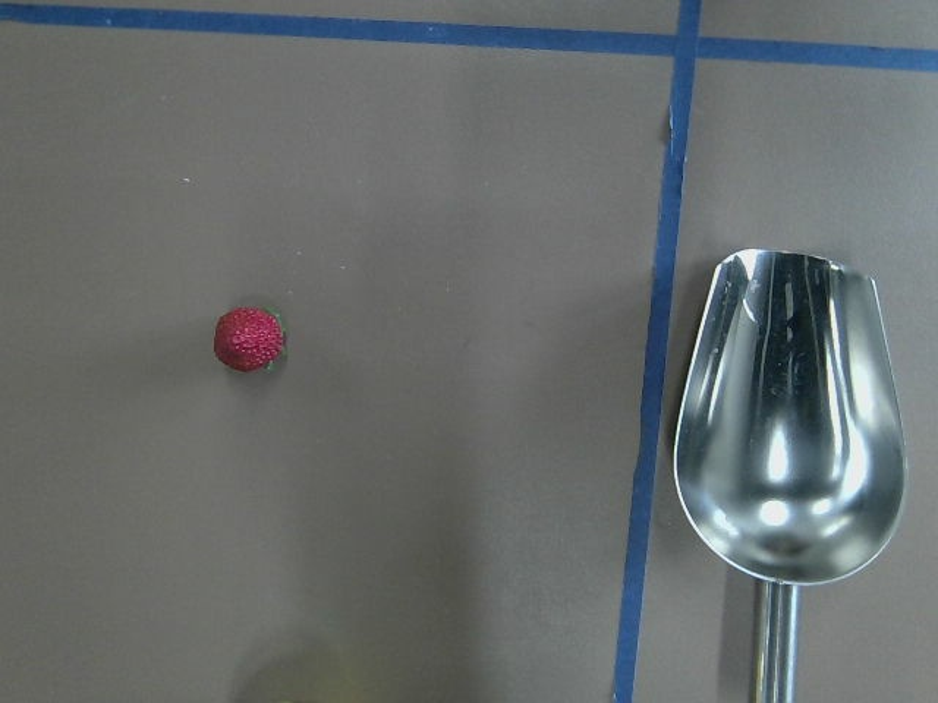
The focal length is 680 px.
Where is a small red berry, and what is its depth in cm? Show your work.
Position in the image: (249, 333)
Opposite edges: (214, 339), (283, 339)
Span in pixels = 283 − 214 = 69 px
True span ≈ 3.1 cm
Distance = focal length × true span ÷ span in pixels = 680 × 3.1 ÷ 69 = 30.6 cm
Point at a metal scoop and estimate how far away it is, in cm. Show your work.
Position in the image: (789, 453)
Opposite edges: (676, 475), (905, 475)
Span in pixels = 905 − 676 = 229 px
True span ≈ 9.7 cm
Distance = focal length × true span ÷ span in pixels = 680 × 9.7 ÷ 229 = 28.8 cm
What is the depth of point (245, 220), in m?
0.340
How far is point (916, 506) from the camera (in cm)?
32.5
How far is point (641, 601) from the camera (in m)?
0.335
